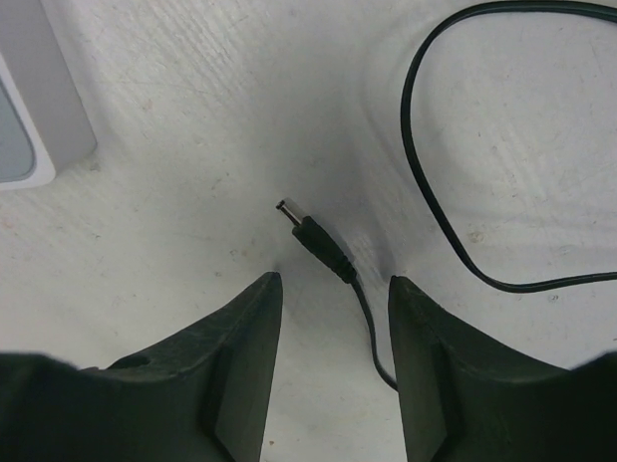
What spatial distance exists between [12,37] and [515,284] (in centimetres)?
16.2

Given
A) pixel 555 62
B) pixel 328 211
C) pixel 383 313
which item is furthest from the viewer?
pixel 383 313

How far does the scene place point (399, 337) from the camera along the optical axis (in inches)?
4.68

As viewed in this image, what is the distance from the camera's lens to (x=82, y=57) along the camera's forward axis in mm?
119

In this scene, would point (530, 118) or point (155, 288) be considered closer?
point (530, 118)

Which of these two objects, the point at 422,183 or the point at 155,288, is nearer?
the point at 422,183

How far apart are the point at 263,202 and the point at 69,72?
6.3cm

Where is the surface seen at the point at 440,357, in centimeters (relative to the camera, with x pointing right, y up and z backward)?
(2.4, -2.3, -7.6)

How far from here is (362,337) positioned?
0.545ft

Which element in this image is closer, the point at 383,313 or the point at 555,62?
the point at 555,62

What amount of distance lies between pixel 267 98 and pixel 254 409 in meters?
0.081

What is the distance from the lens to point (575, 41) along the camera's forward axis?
0.109 m

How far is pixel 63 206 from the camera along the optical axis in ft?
0.468

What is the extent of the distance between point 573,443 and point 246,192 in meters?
0.113

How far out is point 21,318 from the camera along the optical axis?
16.8cm

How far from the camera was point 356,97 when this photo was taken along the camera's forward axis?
120 millimetres

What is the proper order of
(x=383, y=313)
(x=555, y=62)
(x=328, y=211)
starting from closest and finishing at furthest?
(x=555, y=62)
(x=328, y=211)
(x=383, y=313)

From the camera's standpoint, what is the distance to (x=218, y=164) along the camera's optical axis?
133mm

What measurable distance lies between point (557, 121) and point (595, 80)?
14mm

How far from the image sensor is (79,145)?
0.123 metres

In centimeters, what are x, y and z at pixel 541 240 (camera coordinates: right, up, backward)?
(7.9, -0.3, -14.1)

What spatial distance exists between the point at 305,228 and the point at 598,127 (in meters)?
0.093

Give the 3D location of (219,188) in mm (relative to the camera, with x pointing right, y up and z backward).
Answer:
(-27, 13, -137)
